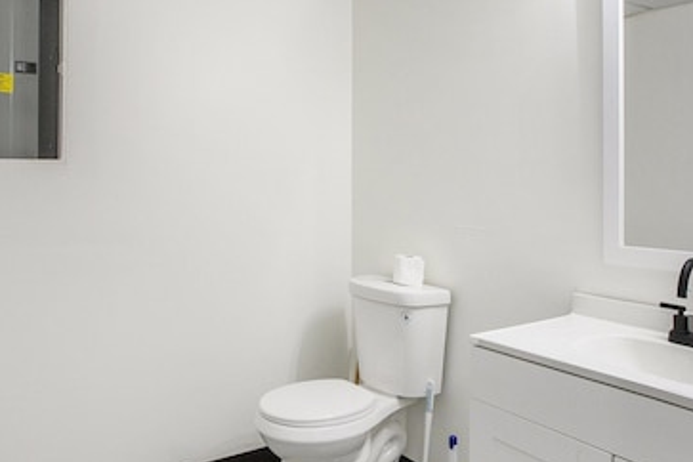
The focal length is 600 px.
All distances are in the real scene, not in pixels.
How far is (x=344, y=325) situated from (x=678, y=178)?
1707 mm

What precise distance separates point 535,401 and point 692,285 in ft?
1.88

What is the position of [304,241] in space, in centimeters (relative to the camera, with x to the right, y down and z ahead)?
(-20, 5, 286)

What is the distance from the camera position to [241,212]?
2.67 metres

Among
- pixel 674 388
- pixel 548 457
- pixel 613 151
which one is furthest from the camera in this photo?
pixel 613 151

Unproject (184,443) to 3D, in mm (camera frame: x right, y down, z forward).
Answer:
(-689, 897, 2557)

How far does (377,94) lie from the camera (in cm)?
279

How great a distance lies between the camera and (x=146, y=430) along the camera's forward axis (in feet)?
8.08

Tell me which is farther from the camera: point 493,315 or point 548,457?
point 493,315

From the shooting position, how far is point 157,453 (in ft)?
8.18

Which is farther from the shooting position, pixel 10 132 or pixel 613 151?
pixel 10 132

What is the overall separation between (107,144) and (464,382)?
5.54 feet

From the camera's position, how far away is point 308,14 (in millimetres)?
2803

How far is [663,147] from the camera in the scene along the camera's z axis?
178 centimetres

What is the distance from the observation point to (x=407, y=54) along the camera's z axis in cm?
261

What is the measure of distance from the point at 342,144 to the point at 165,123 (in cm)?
89

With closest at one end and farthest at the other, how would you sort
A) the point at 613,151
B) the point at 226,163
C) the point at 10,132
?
the point at 613,151 → the point at 10,132 → the point at 226,163

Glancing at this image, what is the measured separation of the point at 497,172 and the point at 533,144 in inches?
7.2

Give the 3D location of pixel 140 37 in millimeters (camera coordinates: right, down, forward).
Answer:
(-832, -783, 2358)

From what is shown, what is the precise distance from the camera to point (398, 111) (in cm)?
267

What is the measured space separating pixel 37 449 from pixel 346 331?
4.68 ft

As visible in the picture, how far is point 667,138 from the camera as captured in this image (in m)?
1.78

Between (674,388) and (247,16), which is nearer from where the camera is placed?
(674,388)
